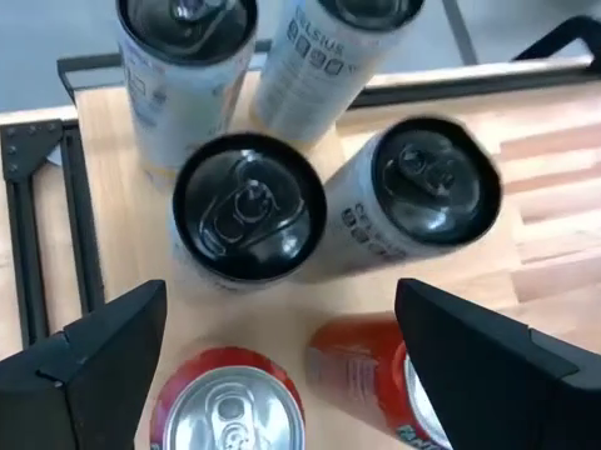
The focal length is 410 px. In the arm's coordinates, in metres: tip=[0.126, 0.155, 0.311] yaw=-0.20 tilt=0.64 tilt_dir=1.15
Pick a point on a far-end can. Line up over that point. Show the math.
Far-end can: pixel (336, 38)
Spot straight below the gripper: (220, 325)
Gap right in the picture ≈ 0.033 m
Gap up in the picture ≈ 0.115 m
Picture right, in the arm's axes = (cos(yaw), sin(yaw)) = (cos(-0.20), sin(-0.20)) = (0.980, -0.199)
Picture up, in the arm's axes = (-sin(yaw), cos(yaw)) = (0.199, 0.980)
Move = gap right · picture right + gap up · picture up = 0.033 · (0.980, -0.199) + 0.115 · (0.199, 0.980) = (0.055, 0.106) m
Target = tip + move = (0.126, 0.155) + (0.055, 0.106) = (0.181, 0.261) m
Distance to move = √(0.055² + 0.106²) = 0.119 m
Already lined up (within 0.02 m)? 0.119 ≥ 0.02, so no
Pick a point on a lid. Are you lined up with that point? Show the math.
Lid: pixel (236, 413)
Spot straight below the gripper: (220, 325)
Gap right in the picture ≈ -0.005 m (as if seen from straight overhead; perspective puts the point's pixel right of the landing spot)
Gap up in the picture ≈ -0.037 m
Picture right, in the arm's axes = (cos(yaw), sin(yaw)) = (cos(-0.20), sin(-0.20)) = (0.980, -0.199)
Picture up, in the arm's axes = (-sin(yaw), cos(yaw)) = (0.199, 0.980)
Move = gap right · picture right + gap up · picture up = -0.005 · (0.980, -0.199) + (-0.037) · (0.199, 0.980) = (-0.012, -0.035) m
Target = tip + move = (0.126, 0.155) + (-0.012, -0.035) = (0.114, 0.120) m
Distance to move = √((-0.012)² + (-0.035)²) = 0.037 m
Lined up (within 0.02 m)? 0.037 ≥ 0.02, so no
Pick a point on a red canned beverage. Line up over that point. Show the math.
Red canned beverage: pixel (361, 370)
Spot straight below the gripper: (220, 325)
Gap right in the picture ≈ 0.061 m
Gap up in the picture ≈ -0.024 m
Picture right, in the arm's axes = (cos(yaw), sin(yaw)) = (cos(-0.20), sin(-0.20)) = (0.980, -0.199)
Picture up, in the arm's axes = (-sin(yaw), cos(yaw)) = (0.199, 0.980)
Move = gap right · picture right + gap up · picture up = 0.061 · (0.980, -0.199) + (-0.024) · (0.199, 0.980) = (0.055, -0.036) m
Target = tip + move = (0.126, 0.155) + (0.055, -0.036) = (0.181, 0.119) m
Distance to move = √(0.055² + (-0.036)²) = 0.066 m
Already lined up (within 0.02 m)? 0.066 ≥ 0.02, so no
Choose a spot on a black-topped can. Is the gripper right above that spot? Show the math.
Black-topped can: pixel (413, 193)
Spot straight below the gripper: (220, 325)
Gap right in the picture ≈ 0.057 m
Gap up in the picture ≈ 0.043 m
Picture right, in the arm's axes = (cos(yaw), sin(yaw)) = (cos(-0.20), sin(-0.20)) = (0.980, -0.199)
Picture up, in the arm's axes = (-sin(yaw), cos(yaw)) = (0.199, 0.980)
Move = gap right · picture right + gap up · picture up = 0.057 · (0.980, -0.199) + 0.043 · (0.199, 0.980) = (0.064, 0.031) m
Target = tip + move = (0.126, 0.155) + (0.064, 0.031) = (0.190, 0.186) m
Distance to move = √(0.064² + 0.031²) = 0.071 m
Lined up (within 0.02 m)? 0.071 ≥ 0.02, so no
